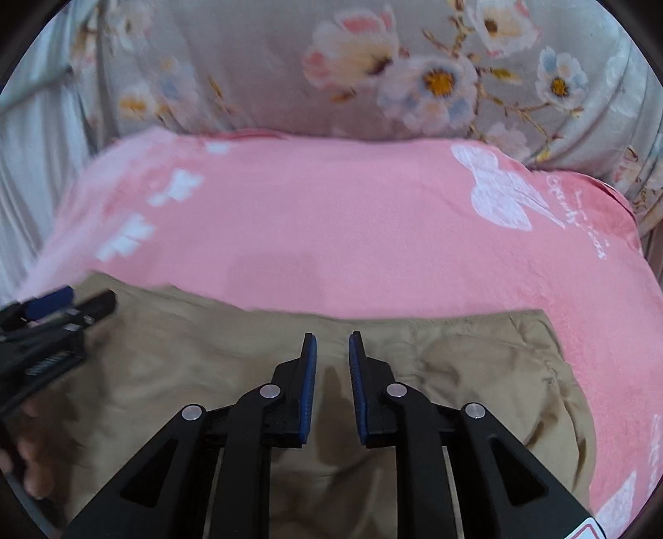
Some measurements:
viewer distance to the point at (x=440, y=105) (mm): 413
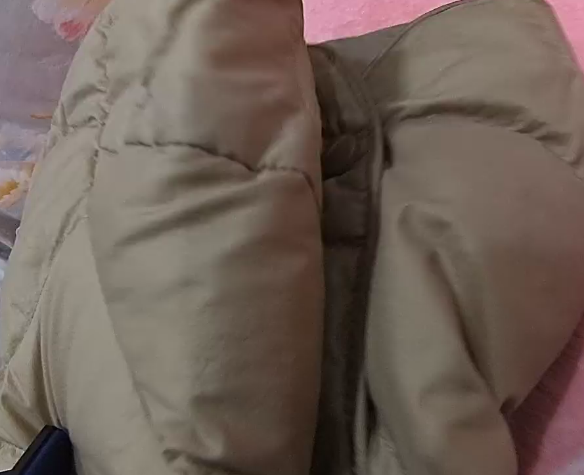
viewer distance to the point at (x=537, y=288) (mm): 79
